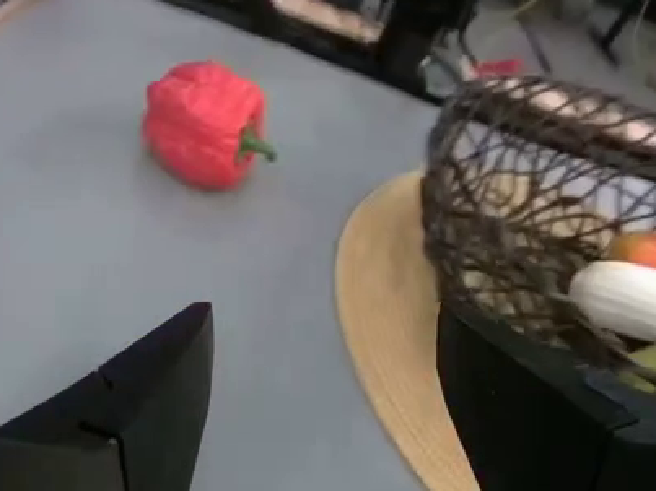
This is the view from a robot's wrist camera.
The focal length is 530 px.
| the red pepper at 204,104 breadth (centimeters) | 7.9 |
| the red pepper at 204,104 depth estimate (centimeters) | 32.8 |
